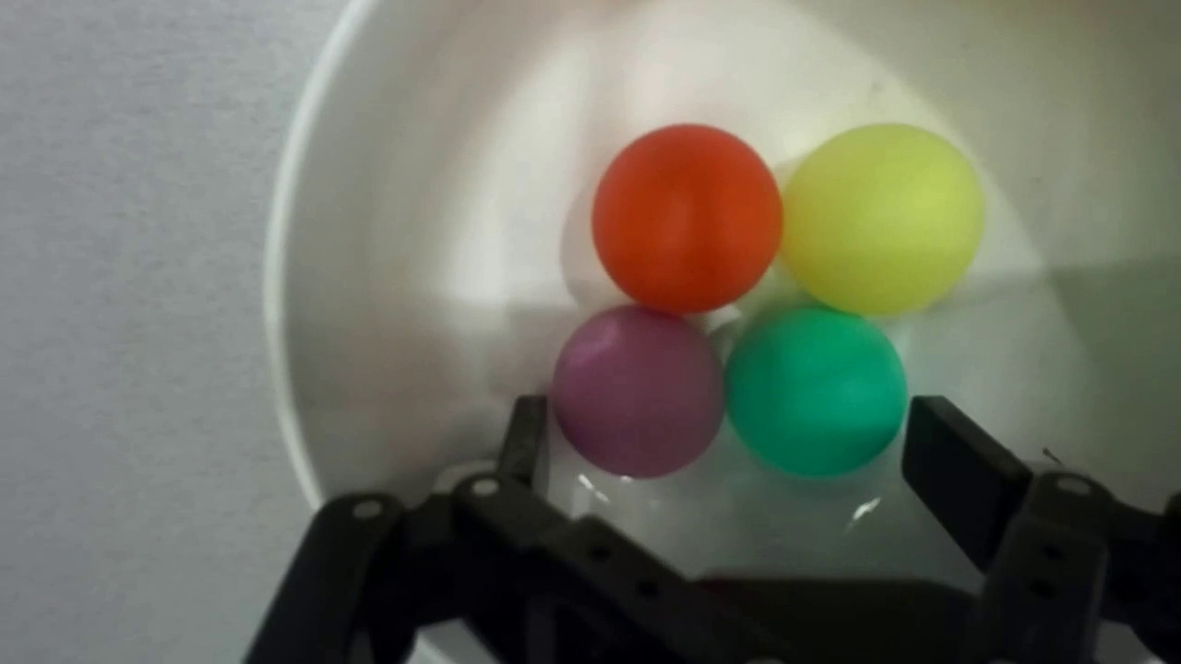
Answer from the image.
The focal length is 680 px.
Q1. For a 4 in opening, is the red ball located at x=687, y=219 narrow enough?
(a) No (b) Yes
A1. b

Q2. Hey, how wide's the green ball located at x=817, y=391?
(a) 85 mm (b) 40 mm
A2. b

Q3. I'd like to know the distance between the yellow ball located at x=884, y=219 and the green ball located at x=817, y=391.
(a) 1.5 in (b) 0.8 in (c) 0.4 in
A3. a

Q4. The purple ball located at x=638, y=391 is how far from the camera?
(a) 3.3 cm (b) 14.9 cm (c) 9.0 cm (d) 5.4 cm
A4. b

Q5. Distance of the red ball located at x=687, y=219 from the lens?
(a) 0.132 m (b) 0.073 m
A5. a

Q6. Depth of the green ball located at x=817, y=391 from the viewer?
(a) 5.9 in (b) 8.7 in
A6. a

